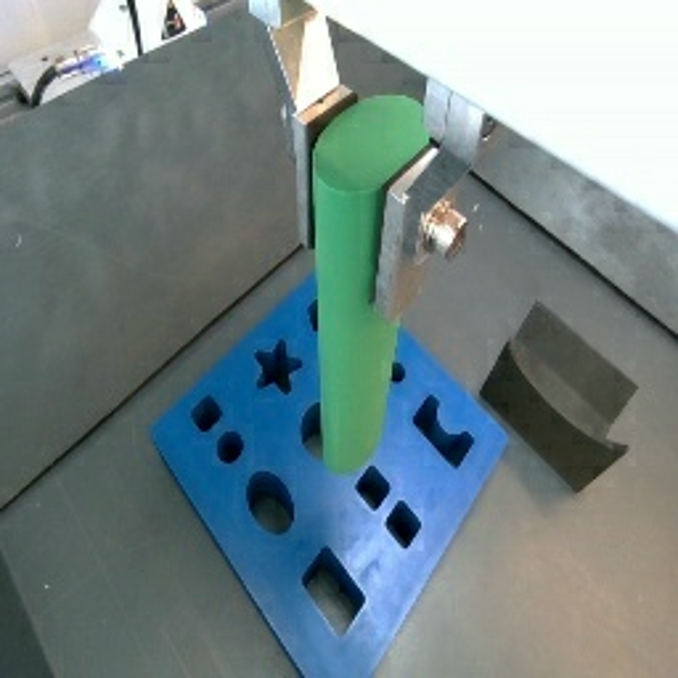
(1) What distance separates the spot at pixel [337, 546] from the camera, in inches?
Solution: The spot at pixel [337, 546] has a depth from the camera of 12.8 in.
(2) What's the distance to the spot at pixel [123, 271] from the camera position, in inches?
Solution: Along the camera's viewing axis, the spot at pixel [123, 271] is 15.7 in out.
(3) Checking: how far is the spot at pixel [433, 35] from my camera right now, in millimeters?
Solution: The spot at pixel [433, 35] appears at a camera distance of 76 mm.
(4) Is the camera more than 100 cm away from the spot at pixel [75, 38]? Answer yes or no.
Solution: no
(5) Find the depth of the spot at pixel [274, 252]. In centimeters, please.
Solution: The spot at pixel [274, 252] is at a depth of 50.1 cm.
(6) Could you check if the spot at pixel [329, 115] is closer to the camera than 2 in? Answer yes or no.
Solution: no
